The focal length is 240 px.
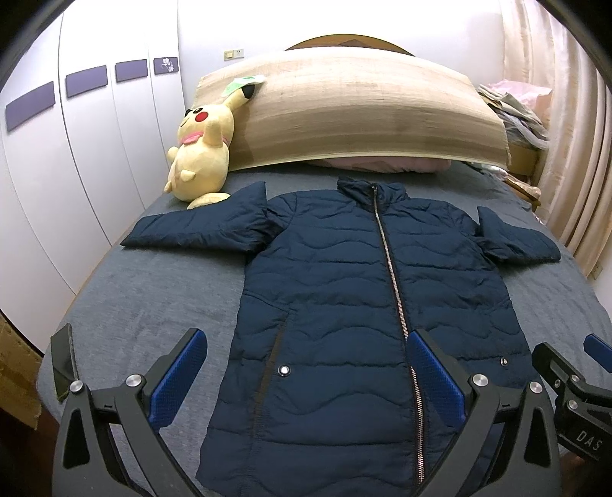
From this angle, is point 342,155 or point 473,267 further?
point 342,155

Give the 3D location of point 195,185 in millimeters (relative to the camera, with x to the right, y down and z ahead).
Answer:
(-290, -206, 558)

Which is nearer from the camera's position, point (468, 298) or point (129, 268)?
point (468, 298)

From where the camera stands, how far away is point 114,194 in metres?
1.14

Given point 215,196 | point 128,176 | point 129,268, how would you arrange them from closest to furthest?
point 129,268
point 215,196
point 128,176

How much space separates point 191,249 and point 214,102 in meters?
0.67

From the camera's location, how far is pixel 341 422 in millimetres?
204

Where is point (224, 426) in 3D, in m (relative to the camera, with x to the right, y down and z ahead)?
(-0.088, 0.179, 0.204)

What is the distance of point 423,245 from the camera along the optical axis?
403 mm

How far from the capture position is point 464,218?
17.64 inches

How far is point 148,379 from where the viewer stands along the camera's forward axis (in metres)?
0.07

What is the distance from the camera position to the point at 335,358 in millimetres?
265

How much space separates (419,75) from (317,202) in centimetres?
59.0

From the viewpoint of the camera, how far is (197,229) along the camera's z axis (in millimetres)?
442

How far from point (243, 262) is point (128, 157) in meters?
1.57

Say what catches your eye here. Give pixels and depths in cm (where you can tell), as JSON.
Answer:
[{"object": "yellow plush toy", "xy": [202, 149], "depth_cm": 54.3}, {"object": "navy quilted jacket", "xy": [344, 290], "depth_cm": 34.9}, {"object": "grey bed", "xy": [145, 306], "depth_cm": 35.2}, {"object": "beige mat", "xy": [355, 114], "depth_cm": 58.5}, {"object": "phone", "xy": [64, 359]}]

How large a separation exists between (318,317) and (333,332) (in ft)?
0.10

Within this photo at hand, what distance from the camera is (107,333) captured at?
304mm
